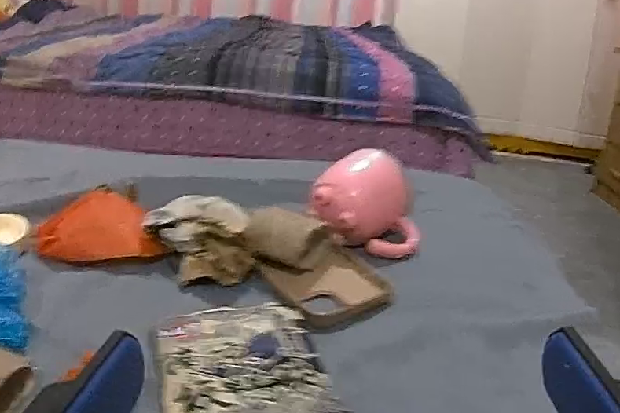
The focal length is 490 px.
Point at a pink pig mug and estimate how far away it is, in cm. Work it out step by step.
Location: (361, 198)
Edge pixels: (331, 166), (418, 244)
Apparent size = sqrt((418 - 331)**2 + (244 - 166)**2) = 117 px
Real size ~ 10.4 cm
Distance from the camera = focal length * real size / apparent size = 490 * 10.4 / 117 = 43.6 cm
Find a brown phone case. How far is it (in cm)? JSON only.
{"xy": [330, 294], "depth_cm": 34.9}
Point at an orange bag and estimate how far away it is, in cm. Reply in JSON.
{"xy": [96, 228], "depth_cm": 34.9}
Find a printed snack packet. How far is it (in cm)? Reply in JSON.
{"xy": [244, 381], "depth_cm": 24.0}
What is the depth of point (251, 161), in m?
0.566
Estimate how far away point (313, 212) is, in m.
0.422
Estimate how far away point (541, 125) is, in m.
2.628
